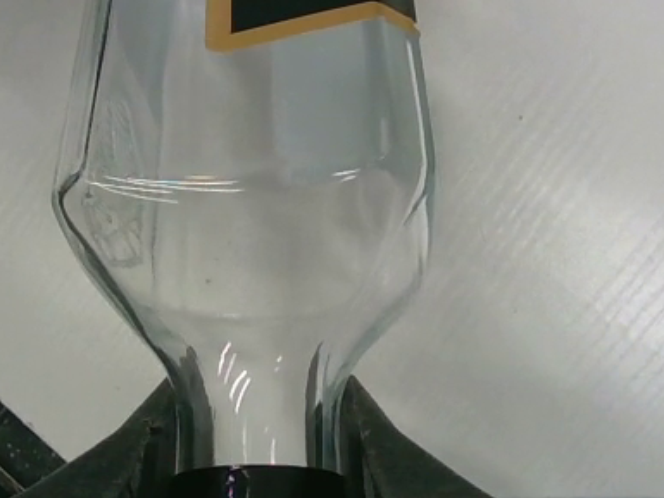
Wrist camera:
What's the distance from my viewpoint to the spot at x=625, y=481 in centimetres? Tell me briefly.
About 22.1 centimeters.

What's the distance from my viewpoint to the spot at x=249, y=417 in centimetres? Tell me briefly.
About 11.6 centimeters.

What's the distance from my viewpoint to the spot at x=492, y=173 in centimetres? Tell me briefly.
About 23.4 centimeters.

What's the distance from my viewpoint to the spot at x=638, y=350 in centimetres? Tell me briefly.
About 22.2 centimeters.

